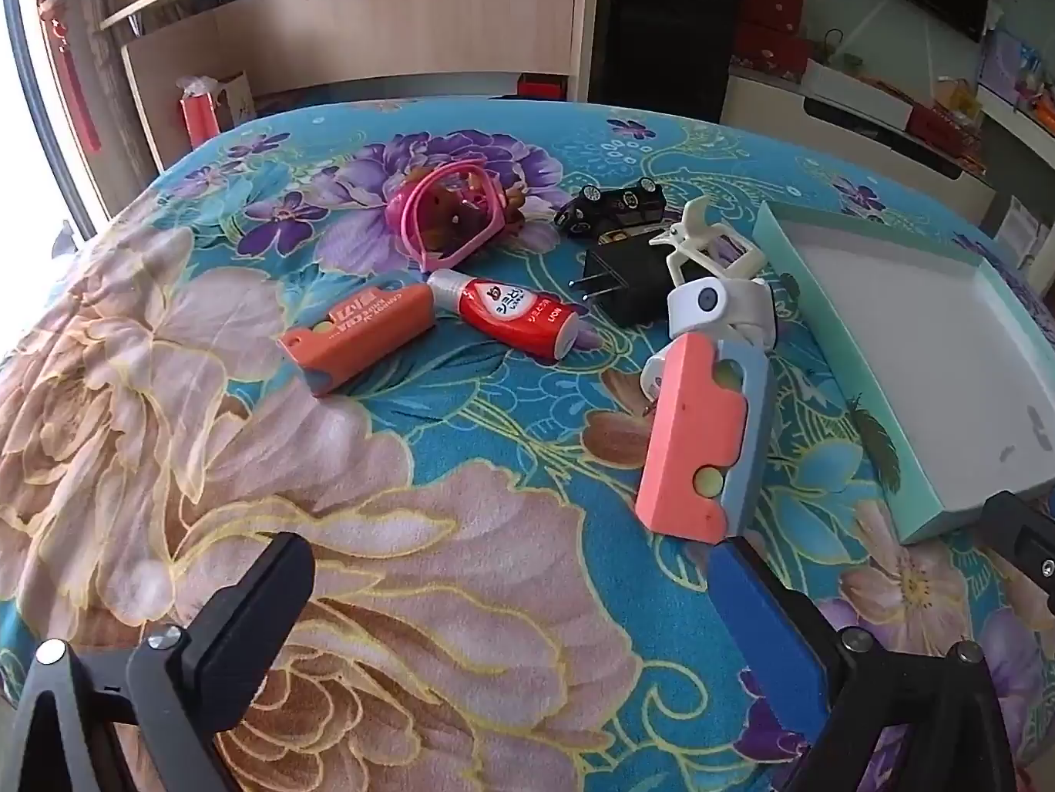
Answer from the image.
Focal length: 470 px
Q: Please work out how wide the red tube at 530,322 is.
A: The red tube at 530,322 measures 2.5 cm across.
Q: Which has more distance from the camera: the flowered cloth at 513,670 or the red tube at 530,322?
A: Of the red tube at 530,322 and the flowered cloth at 513,670, the one sitting further away is the red tube.
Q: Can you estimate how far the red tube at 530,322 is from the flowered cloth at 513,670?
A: A string stretched from the flowered cloth at 513,670 to the red tube at 530,322 would measure 13.6 cm.
